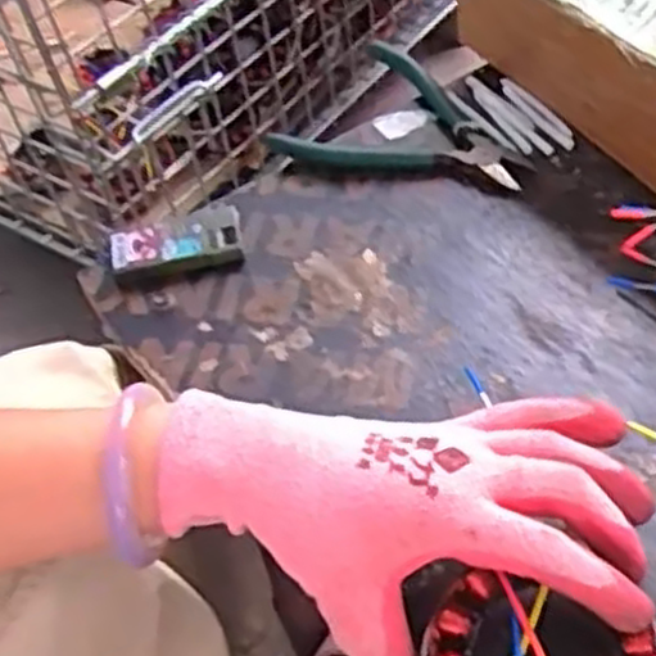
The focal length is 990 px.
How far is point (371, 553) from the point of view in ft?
1.196

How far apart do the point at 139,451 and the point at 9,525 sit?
0.053 metres

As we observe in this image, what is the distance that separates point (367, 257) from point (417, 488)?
0.662 ft

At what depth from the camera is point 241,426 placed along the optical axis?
1.259 ft

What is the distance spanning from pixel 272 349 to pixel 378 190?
0.120 meters

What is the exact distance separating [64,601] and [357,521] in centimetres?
13.5

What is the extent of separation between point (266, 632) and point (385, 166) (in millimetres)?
278

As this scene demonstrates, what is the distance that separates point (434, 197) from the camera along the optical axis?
1.830ft

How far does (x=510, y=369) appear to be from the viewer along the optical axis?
1.580 ft

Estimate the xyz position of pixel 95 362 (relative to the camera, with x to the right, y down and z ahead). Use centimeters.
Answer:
(-10.8, 1.6, 50.3)

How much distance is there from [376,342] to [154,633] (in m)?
0.167

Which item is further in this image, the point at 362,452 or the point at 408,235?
the point at 408,235

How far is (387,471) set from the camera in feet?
1.198

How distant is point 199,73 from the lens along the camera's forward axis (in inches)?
43.59

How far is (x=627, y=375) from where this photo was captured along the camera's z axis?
46.7 cm

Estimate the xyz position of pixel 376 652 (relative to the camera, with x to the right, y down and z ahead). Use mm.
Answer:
(19, 117, 364)

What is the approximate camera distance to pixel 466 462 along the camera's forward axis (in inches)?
14.51

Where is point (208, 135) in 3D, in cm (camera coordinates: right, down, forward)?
(-13.1, -22.1, 117.8)

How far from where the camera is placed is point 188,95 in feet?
3.599
